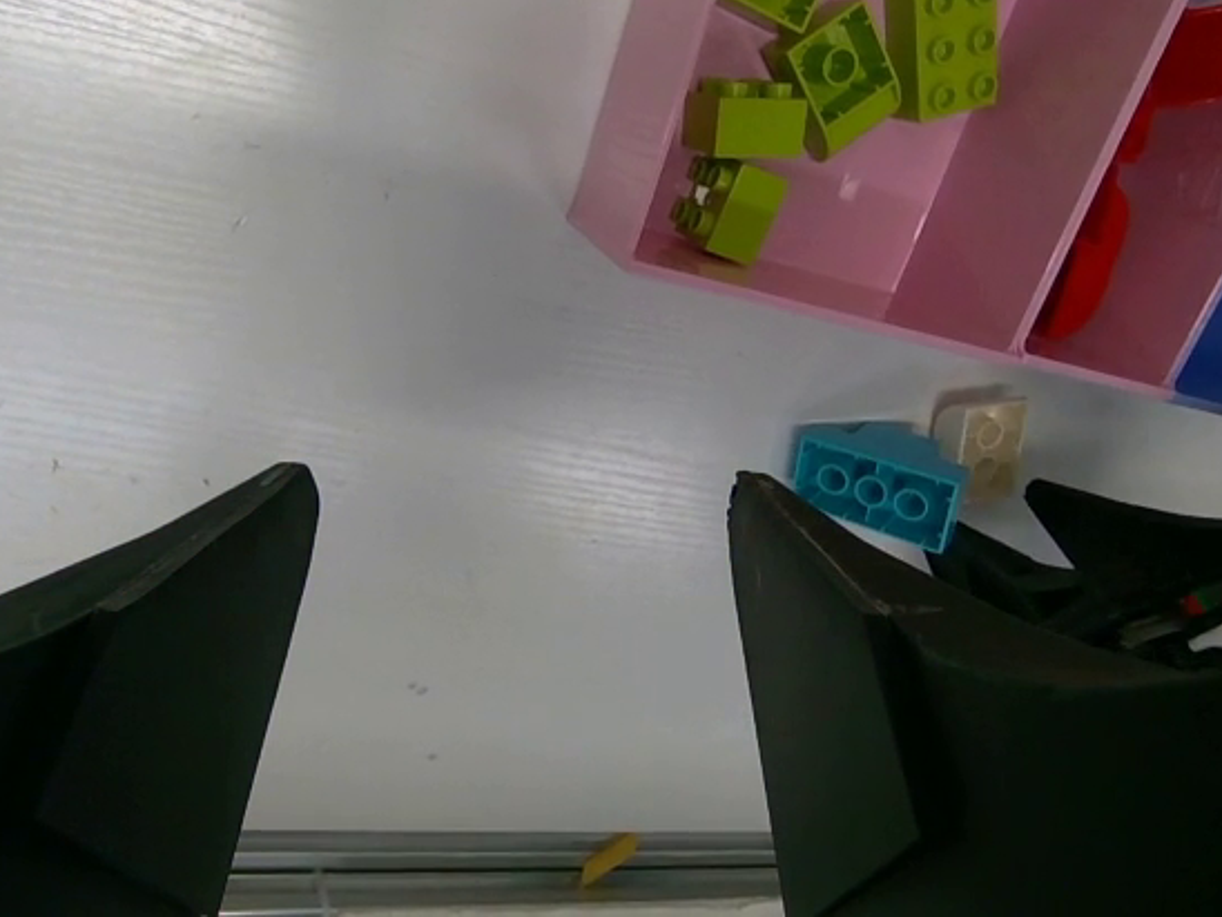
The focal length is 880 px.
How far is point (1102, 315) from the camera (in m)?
0.351
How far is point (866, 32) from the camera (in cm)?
29.8
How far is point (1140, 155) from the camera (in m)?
0.342
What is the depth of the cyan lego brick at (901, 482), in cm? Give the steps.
Actual span ≈ 6.5 cm
Endpoints: (799, 446), (959, 503)
Apparent span = √((959 − 799)² + (503 − 446)²) = 170 px
Depth = focal length × actual span / apparent span = 880 × 6.5 / 170 = 33.6 cm
